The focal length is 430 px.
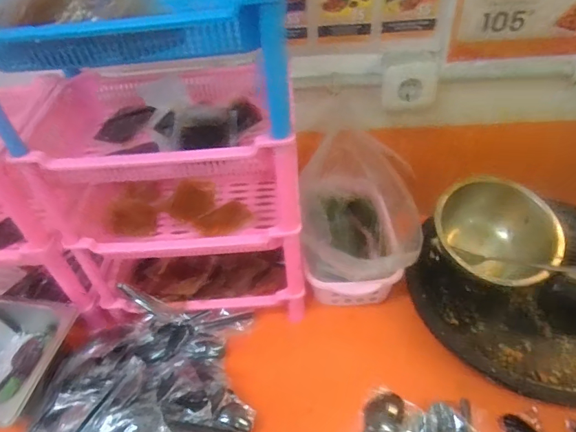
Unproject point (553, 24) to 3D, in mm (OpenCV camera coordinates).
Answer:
(360, -260, 598)

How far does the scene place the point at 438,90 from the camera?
0.694m

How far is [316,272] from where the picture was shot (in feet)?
1.993

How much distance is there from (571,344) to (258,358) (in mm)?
417

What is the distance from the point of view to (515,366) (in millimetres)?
540

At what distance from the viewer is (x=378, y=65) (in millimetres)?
653

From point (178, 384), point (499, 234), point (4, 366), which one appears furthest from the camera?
point (499, 234)

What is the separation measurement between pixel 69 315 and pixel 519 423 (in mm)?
587

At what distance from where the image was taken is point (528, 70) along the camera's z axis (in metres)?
0.646

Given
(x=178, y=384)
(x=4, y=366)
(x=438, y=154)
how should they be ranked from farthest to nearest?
(x=438, y=154) → (x=4, y=366) → (x=178, y=384)

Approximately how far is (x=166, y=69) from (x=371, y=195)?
0.370 metres

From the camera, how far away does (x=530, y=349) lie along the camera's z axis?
0.562 meters

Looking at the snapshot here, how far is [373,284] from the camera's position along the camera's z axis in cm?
60.6

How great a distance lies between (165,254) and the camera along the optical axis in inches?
21.53

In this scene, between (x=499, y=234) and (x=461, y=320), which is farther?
(x=499, y=234)

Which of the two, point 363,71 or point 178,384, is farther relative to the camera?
point 363,71

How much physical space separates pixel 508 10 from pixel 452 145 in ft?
0.759

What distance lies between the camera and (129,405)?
485mm

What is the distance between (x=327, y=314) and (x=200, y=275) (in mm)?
202

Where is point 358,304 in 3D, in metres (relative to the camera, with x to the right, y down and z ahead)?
(0.107, 0.134, 0.658)

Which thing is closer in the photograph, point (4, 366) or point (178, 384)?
point (178, 384)

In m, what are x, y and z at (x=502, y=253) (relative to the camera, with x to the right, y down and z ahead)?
(0.322, 0.057, 0.662)

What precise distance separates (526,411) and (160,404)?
0.446 metres
